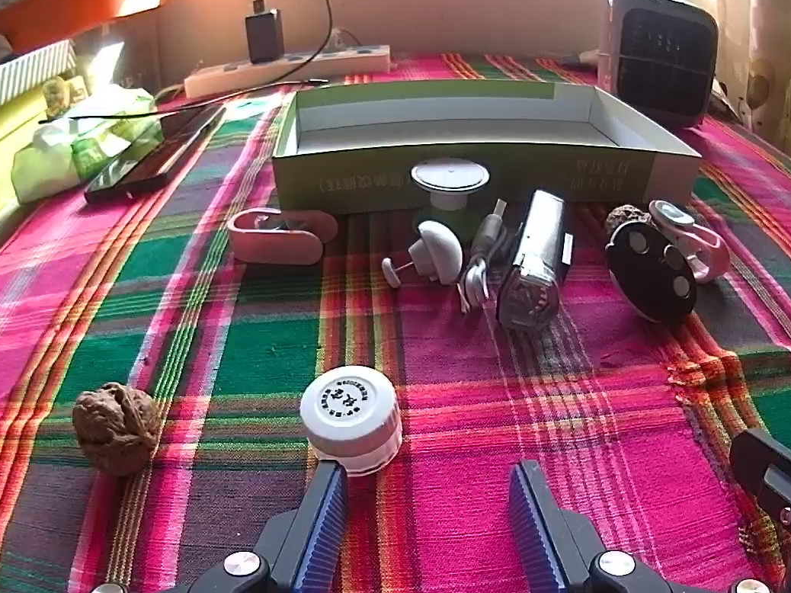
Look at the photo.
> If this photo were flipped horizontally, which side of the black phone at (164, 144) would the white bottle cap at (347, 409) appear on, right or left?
Left
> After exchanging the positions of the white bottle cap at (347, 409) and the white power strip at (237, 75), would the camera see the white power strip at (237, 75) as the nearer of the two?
Yes
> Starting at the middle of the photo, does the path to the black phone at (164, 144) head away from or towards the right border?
Away from
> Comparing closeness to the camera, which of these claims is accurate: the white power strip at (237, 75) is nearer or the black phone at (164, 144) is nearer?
The black phone is nearer
